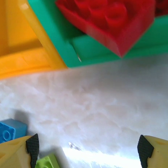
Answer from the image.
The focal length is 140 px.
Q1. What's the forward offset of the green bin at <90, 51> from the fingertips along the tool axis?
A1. around 2.2 in

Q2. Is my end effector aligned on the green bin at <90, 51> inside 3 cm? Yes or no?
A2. no

